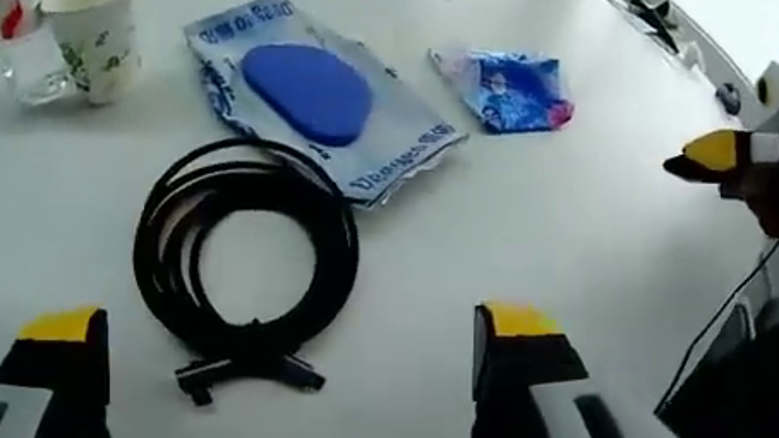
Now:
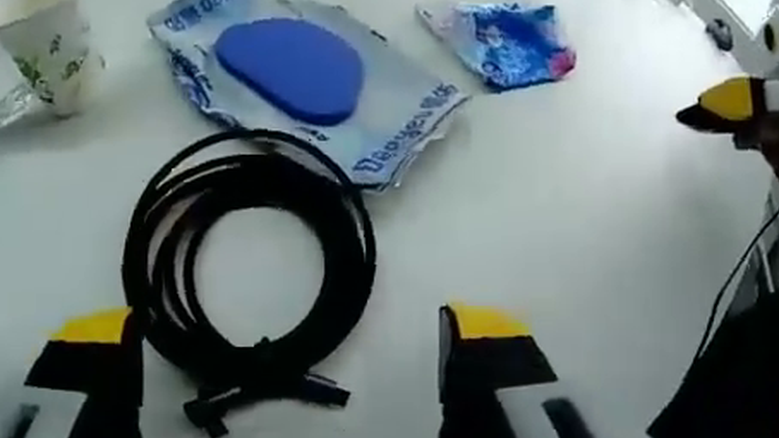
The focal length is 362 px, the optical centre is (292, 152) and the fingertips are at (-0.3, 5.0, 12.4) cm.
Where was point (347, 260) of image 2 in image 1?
[335, 264]
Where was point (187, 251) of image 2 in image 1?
[194, 242]
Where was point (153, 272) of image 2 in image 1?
[163, 254]
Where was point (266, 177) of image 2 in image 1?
[272, 185]
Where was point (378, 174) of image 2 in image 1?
[368, 192]
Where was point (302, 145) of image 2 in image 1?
[304, 159]
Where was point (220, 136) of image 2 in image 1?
[237, 142]
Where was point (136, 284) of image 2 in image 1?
[146, 261]
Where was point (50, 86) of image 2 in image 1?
[89, 75]
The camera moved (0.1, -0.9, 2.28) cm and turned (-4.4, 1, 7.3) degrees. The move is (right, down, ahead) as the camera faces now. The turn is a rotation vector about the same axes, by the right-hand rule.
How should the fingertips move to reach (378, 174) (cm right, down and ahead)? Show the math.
Match in image 1: (368, 192)
Lens distortion: small
Corrected for the turn = (368, 192) rotated by (4.4, -1, -7.3) degrees = (364, 155)
Shift in y = 155 − 174 = -19 px
Pixels from centre = 155 − 152 = 3 px
Depth = (focal length × move down − pixels from centre × move ahead) ÷ shift = (362 × (-0.9) − 3 × 2.28) ÷ (-19) = (-325.8 − 6.84) ÷ (-19) = -332.64 ÷ (-19) = 17.5 cm
Right of the camera = (x − centre x) × depth ÷ focal length = (378 − 292) × 17.5 ÷ 362 = 4.2 cm
Down from the camera = (y − centre y) × depth ÷ focal length = (174 − 152) × 17.5 ÷ 362 = 1.1 cm
Offset = (right, down, depth) − fingertips = (4.2, 1.1, 17.5) − (-0.3, 5.0, 12.4) = (4.5, -3.9, 5.1) cm
Is that point where the fingertips would close? no
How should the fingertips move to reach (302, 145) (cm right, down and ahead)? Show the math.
Match in image 1: (304, 159)
Lens distortion: small
Corrected for the turn = (304, 159) rotated by (4.4, -1, -7.3) degrees = (297, 130)
Shift in y = 130 − 145 = -15 px
Pixels from centre = 130 − 152 = -22 px
Depth = (focal length × move down − pixels from centre × move ahead) ÷ shift = (362 × (-0.9) − (-22) × 2.28) ÷ (-15) = (-325.8 − (-50.16)) ÷ (-15) = -275.64 ÷ (-15) = 18.4 cm
Right of the camera = (x − centre x) × depth ÷ focal length = (302 − 292) × 18.4 ÷ 362 = 0.5 cm
Down from the camera = (y − centre y) × depth ÷ focal length = (145 − 152) × 18.4 ÷ 362 = -0.4 cm
Offset = (right, down, depth) − fingertips = (0.5, -0.4, 18.4) − (-0.3, 5.0, 12.4) = (0.8, -5.4, 6.0) cm
Is that point where the fingertips would close? no
